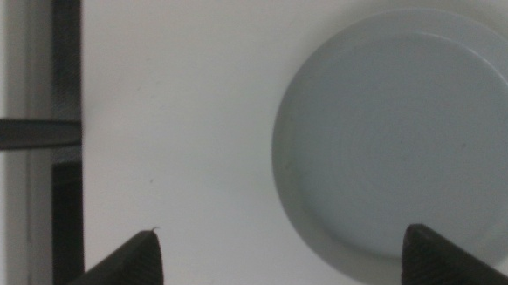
* **left or right from the fingertips to the grey bowl at column 412, row 140:** right
* **gripper approach offset of the grey bowl at column 412, row 140:** 15cm
